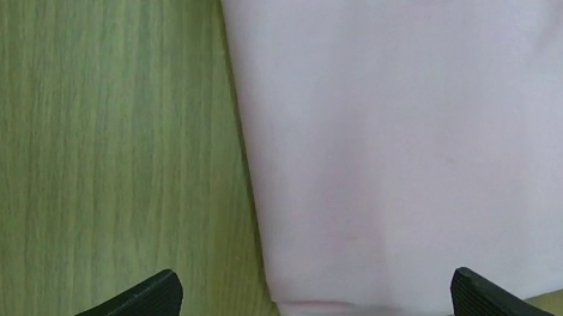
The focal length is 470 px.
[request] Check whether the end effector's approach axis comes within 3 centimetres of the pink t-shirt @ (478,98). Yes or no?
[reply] no
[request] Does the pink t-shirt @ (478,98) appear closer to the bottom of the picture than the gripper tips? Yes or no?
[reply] no
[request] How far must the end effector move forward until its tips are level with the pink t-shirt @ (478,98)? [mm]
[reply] 104
